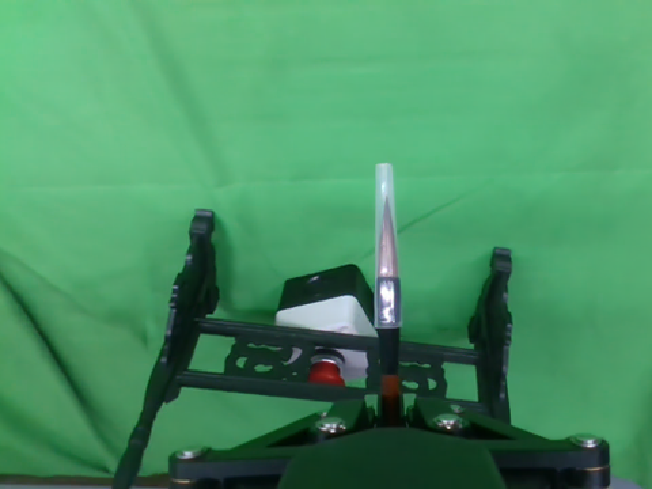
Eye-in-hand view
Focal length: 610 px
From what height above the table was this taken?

It's 0.374 m up.

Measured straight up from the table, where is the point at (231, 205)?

It's 0.000 m up.

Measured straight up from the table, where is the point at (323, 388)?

Its height is 0.118 m.

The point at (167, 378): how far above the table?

It's 0.126 m up.

